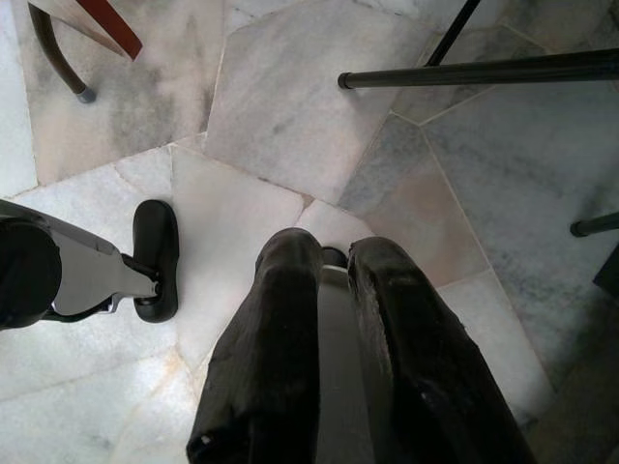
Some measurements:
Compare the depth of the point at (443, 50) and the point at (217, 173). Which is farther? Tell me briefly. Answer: The point at (217, 173) is the more distant one.
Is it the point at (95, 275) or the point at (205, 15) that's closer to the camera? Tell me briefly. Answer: That would be the point at (95, 275).
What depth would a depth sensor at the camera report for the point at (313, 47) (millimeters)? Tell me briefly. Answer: Around 628 mm.
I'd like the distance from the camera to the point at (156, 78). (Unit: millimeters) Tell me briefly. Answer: Approximately 632 mm.
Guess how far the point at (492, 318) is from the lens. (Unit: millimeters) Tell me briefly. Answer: Its depth is about 655 mm.
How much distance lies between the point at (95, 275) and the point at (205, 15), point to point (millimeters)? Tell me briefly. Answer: Estimated: 461 mm.
